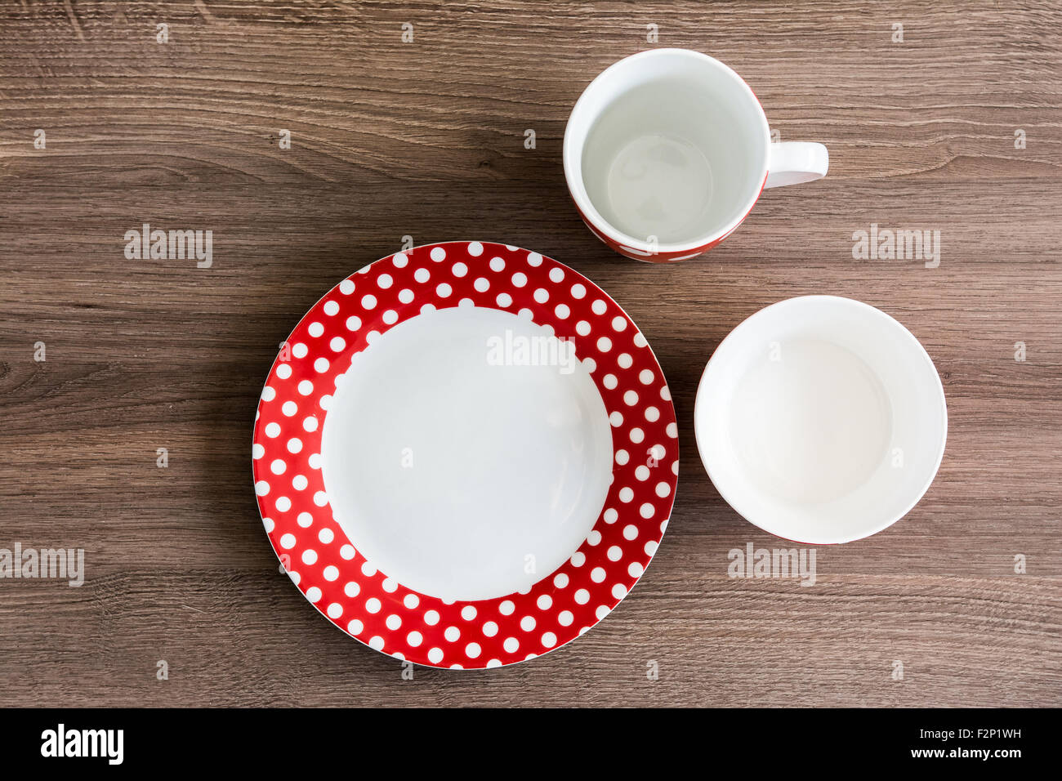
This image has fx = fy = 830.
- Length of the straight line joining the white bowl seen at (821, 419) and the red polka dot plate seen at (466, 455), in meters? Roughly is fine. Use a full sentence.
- distance from the white bowl seen at (821, 419) to the red polka dot plate seen at (466, 455) is roughly 0.17 m
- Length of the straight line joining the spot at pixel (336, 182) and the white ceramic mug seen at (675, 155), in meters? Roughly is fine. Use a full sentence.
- distance from the spot at pixel (336, 182) to the white ceramic mug seen at (675, 155) is roughly 0.16 m
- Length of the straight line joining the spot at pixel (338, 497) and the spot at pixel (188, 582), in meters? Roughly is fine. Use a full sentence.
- distance from the spot at pixel (338, 497) to the spot at pixel (188, 582) is roughly 0.09 m
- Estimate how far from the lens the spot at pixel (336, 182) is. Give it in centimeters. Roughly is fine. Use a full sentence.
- From the lens, the spot at pixel (336, 182) is about 40 cm away.
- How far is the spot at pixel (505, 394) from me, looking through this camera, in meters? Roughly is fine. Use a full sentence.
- From where the picture was taken, the spot at pixel (505, 394) is about 0.39 m away.
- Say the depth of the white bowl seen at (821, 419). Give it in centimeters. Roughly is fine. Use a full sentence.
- Measured from the camera, the white bowl seen at (821, 419) is 39 cm away.
